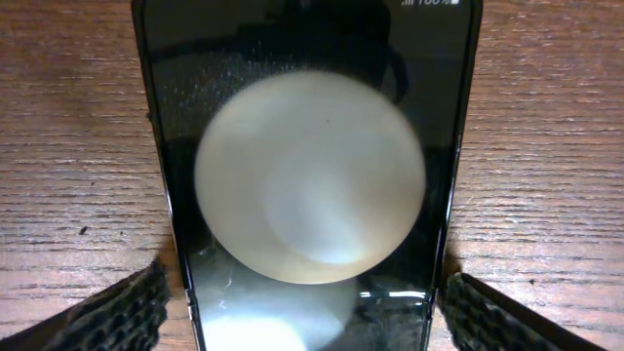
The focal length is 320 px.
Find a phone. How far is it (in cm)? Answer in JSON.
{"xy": [217, 44], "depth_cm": 7.2}
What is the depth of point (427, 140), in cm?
8.0
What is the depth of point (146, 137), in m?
0.081
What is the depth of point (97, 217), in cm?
8.9
